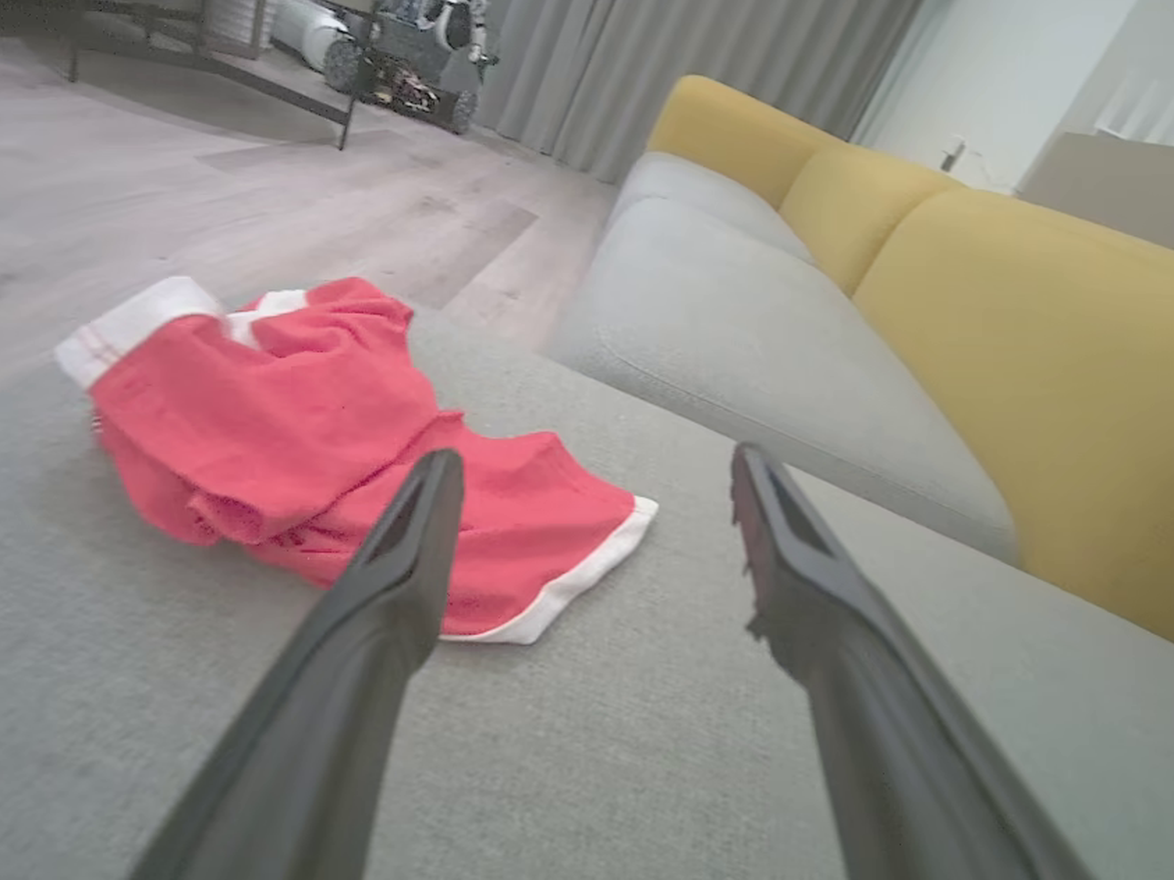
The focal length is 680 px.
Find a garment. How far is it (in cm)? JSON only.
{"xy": [312, 462], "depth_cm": 25.7}
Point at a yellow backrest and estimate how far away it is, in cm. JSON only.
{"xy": [1123, 393], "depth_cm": 76.3}
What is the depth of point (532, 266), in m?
1.95
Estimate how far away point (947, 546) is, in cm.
51.8
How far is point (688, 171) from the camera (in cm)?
238.4
